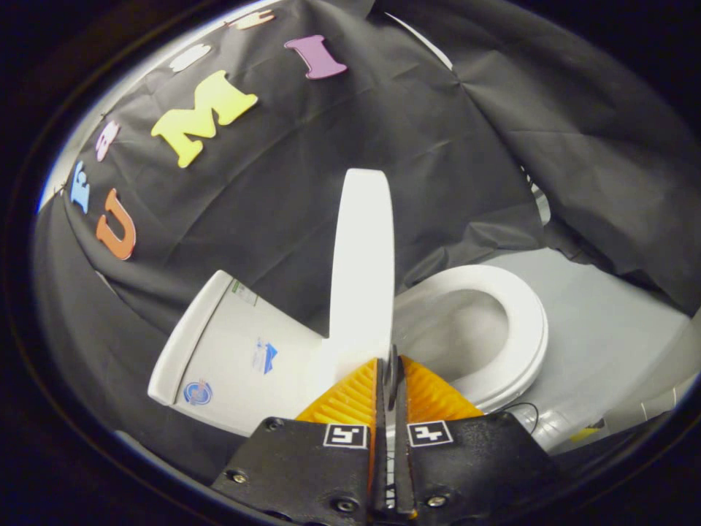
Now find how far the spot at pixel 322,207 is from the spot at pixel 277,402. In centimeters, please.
78.8 cm
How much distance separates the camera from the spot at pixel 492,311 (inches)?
15.2 in
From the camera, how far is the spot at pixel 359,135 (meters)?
0.769 m
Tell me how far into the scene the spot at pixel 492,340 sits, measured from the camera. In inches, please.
14.5 in
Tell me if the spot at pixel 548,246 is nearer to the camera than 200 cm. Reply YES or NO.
YES
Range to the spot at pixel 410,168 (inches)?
34.0 in
